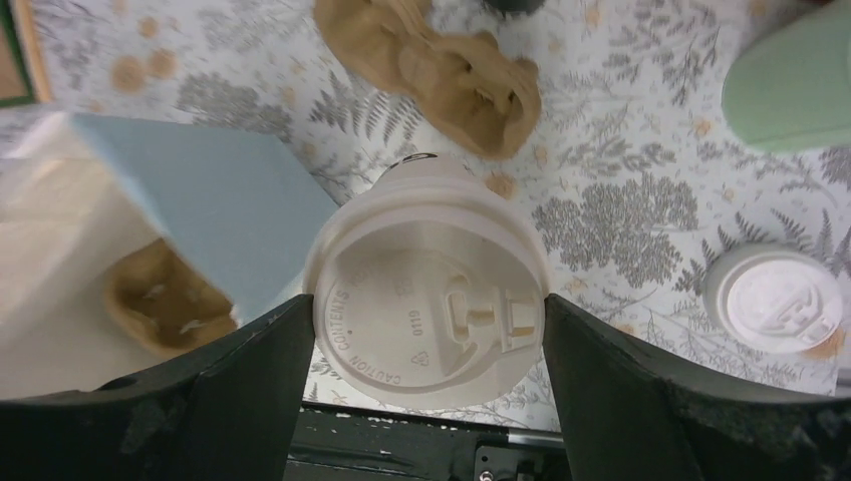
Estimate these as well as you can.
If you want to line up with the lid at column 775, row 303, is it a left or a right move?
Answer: right
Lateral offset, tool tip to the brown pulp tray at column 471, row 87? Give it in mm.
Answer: 39 millimeters right
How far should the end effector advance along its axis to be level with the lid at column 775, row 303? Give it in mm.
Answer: approximately 113 millimeters
